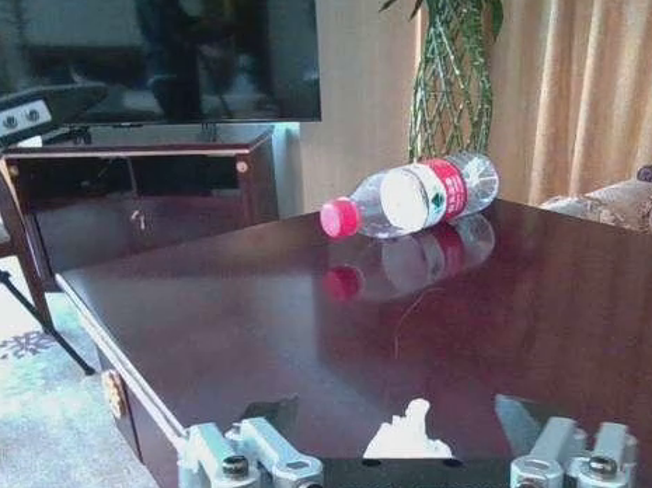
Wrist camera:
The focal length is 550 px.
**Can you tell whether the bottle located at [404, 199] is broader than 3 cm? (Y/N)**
Y.

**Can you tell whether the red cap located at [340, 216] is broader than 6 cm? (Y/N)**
N.

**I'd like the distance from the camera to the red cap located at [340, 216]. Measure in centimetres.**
46 cm.

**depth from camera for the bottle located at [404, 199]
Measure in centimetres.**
50 cm.

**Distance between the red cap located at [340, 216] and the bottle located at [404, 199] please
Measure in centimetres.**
7 cm.

